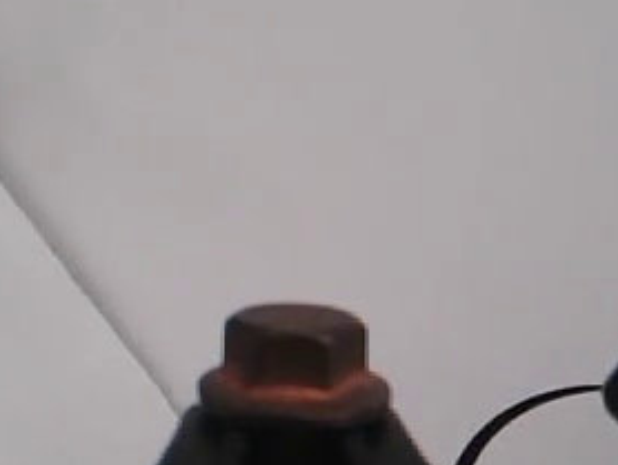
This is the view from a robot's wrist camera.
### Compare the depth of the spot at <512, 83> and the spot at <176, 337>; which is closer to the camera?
spot at <512, 83>

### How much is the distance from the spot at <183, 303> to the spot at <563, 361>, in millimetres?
281

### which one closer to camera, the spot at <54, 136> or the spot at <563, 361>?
spot at <563, 361>

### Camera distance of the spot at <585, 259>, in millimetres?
701

